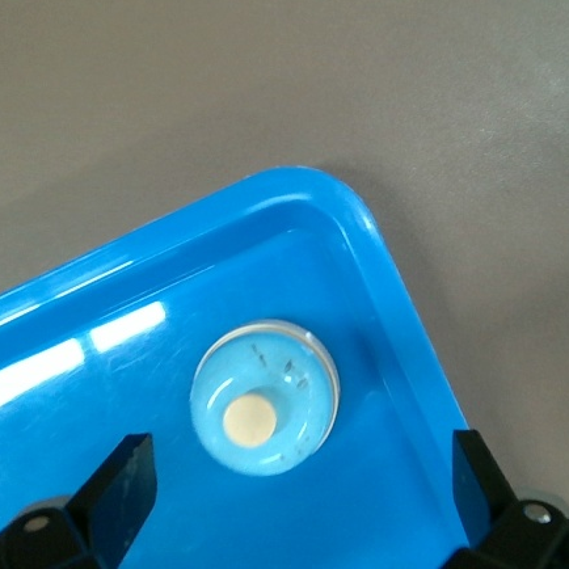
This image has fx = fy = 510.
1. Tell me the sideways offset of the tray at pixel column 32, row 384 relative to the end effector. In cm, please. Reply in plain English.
Close to 13.4 cm left.
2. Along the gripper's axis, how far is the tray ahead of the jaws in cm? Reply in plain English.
7.7 cm more.
